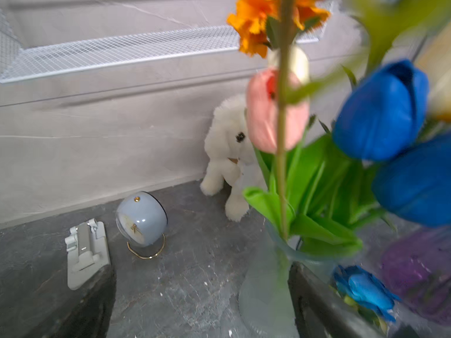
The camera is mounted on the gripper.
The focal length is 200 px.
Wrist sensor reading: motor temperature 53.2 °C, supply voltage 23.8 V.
What depth does the camera see the point seen at (141, 220) at? Tell me briefly.
Approximately 12.5 inches.
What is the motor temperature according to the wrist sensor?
53.2 °C
Figure out the distance from the fingertips to the plush dog seen at (228, 155). Tell me briefly.
Approximately 10.6 inches.
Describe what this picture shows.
A gripper reaches toward a vase of colorful artificial flowers on a grey surface, with a white plush toy, a small rounded object and a light grey plastic piece near the wall.
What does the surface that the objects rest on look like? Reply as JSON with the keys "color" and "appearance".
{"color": "dark grey", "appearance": "stone-like with pale veins"}
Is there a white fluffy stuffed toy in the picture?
Yes, a white fluffy stuffed toy is sitting against the wall.
